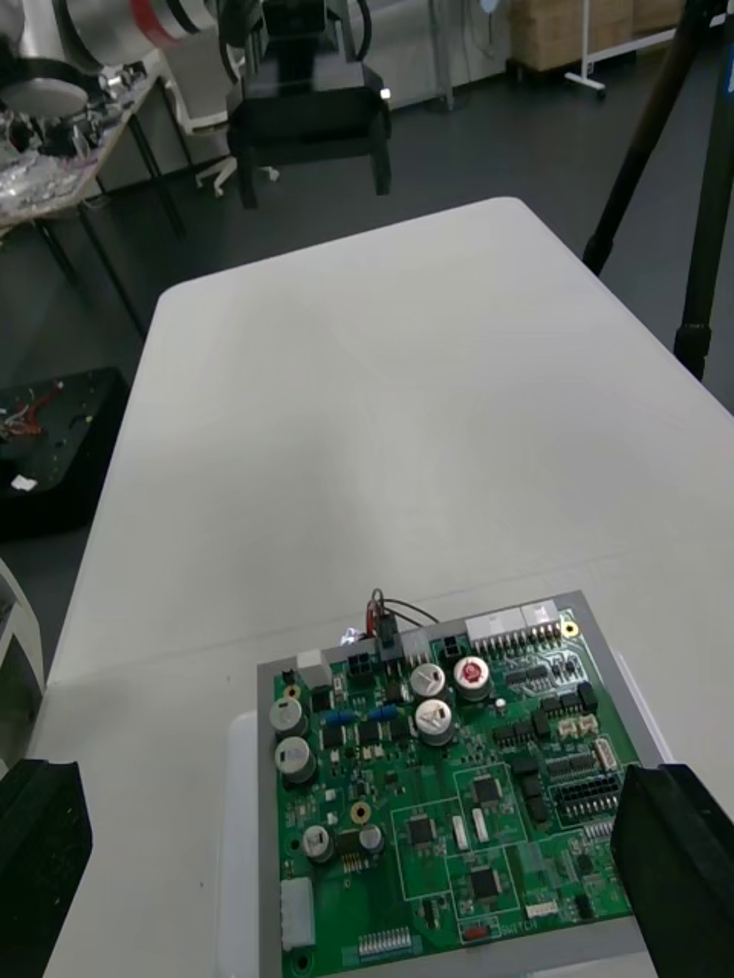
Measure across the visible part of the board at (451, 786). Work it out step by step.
Real size ≈ 17.0 cm
Edges: (279, 820), (633, 751)
Size in pixels = √((633 - 279)² + (820 - 751)²) = 361 px
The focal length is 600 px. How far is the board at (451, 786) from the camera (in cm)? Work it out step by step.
Distance = focal length × real size / size in pixels = 600 × 17.0 / 361 = 28.3 cm
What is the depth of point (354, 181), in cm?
365.7
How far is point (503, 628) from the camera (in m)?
0.32
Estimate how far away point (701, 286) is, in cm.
92.3
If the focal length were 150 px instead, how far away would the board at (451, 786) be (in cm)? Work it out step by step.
Distance = focal length × real size / size in pixels = 150 × 17.0 / 361 = 7.1 cm
